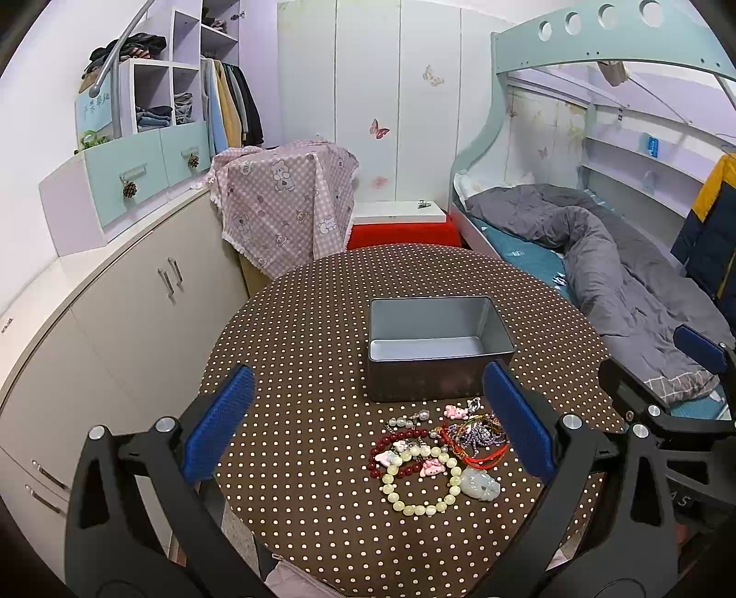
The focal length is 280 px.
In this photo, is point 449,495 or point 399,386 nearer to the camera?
point 449,495

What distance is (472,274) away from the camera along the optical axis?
0.481m

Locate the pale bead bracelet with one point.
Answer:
[421,483]

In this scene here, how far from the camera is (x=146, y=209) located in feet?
2.351

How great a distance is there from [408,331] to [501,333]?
11.5 centimetres

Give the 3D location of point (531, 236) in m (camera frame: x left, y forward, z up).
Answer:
(-0.789, 1.202, 0.235)

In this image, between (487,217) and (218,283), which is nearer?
(218,283)

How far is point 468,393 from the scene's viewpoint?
272 mm

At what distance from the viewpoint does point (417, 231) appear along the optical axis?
159.4cm

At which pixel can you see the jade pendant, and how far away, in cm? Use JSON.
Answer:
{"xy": [481, 485], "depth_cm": 18.7}

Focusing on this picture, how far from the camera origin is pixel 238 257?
1.266 meters

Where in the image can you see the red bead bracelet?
(396, 449)

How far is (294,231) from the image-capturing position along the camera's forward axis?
1.146m

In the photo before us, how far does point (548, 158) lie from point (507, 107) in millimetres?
501

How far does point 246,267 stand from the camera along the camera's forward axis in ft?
4.172

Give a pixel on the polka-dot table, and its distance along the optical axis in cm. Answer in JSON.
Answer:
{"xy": [299, 331], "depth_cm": 37.3}

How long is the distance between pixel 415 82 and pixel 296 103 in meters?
0.738

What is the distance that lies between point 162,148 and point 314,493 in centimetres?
110.2

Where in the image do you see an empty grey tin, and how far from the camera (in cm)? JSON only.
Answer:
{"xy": [437, 345], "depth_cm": 34.3}

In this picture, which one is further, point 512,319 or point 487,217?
point 487,217

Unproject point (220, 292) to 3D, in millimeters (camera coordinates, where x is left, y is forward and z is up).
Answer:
(631, 1092, -32)

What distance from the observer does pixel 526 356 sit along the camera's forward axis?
31.7 cm
